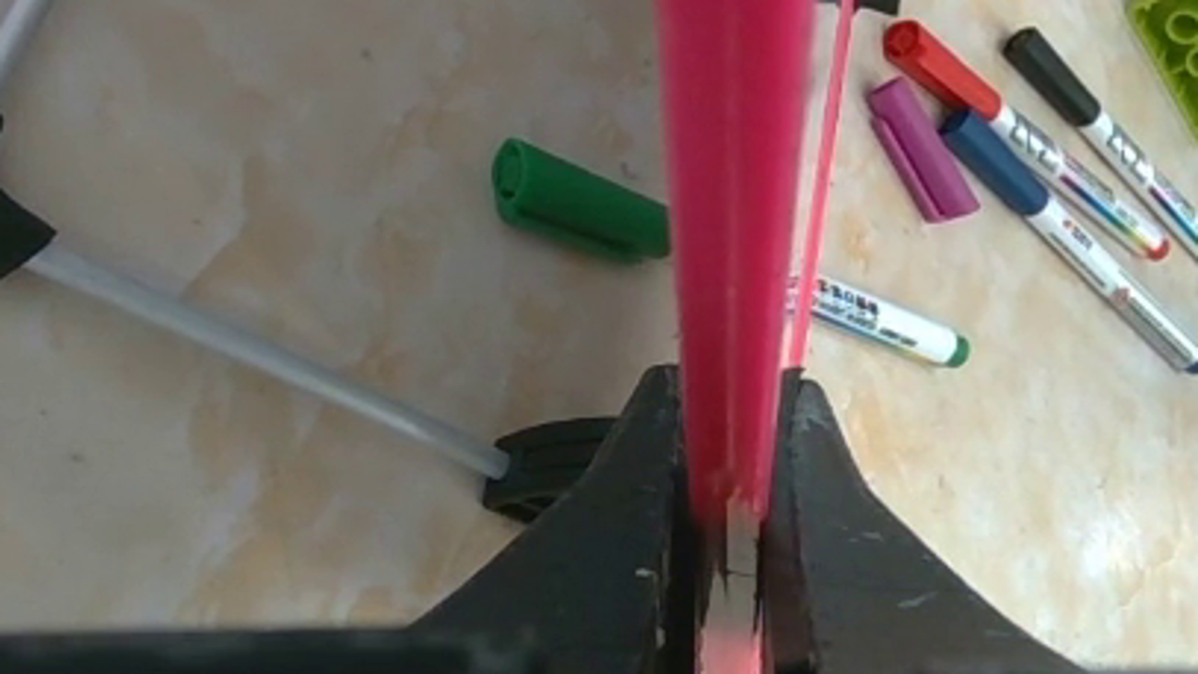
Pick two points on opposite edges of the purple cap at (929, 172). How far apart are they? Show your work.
Actual span ≈ 4.0 cm
Edges: (882, 87), (955, 219)
Span in pixels = √((955 − 882)² + (219 − 87)²) = 151 px
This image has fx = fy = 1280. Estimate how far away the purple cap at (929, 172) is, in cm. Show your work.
Distance from the camera = focal length × actual span ÷ span in pixels = 1280 × 4.0 ÷ 151 = 33.9 cm
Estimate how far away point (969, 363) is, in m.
0.338
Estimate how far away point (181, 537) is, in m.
0.182
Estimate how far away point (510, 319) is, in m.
0.234
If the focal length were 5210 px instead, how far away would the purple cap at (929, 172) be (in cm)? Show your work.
Distance from the camera = focal length × actual span ÷ span in pixels = 5210 × 4.0 ÷ 151 = 138.0 cm
